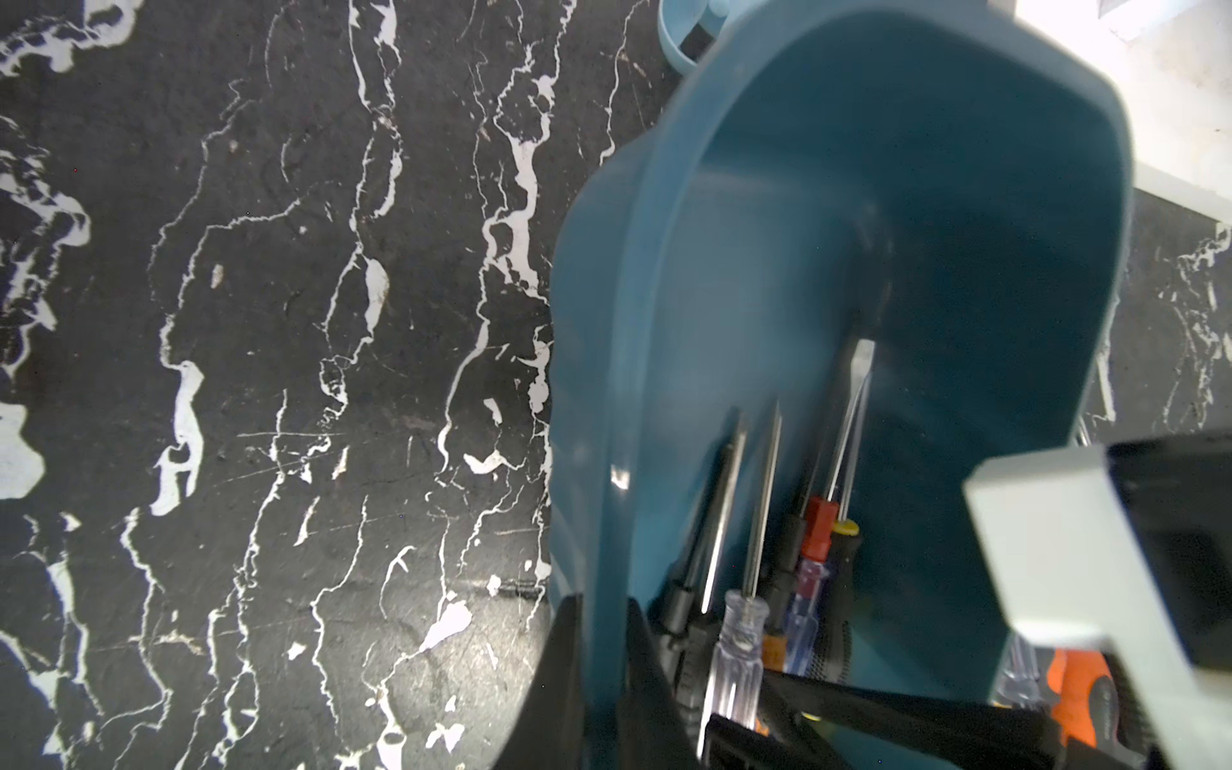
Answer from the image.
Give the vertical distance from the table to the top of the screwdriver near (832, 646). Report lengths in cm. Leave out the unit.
3.9
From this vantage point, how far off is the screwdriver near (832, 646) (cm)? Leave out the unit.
17.2
